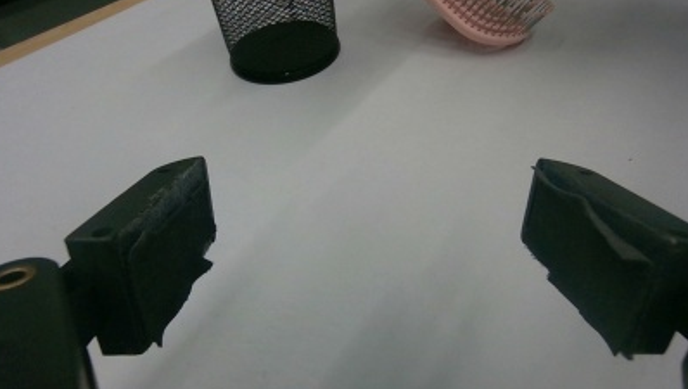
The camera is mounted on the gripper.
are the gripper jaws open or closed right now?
open, nothing between them
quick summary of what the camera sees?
Two dark gripper fingers with ragged pads over a white surface, with a black mesh holder and part of a pink bristled object at the top.
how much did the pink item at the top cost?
can't tell from a photo
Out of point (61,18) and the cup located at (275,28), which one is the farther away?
point (61,18)
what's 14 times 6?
84
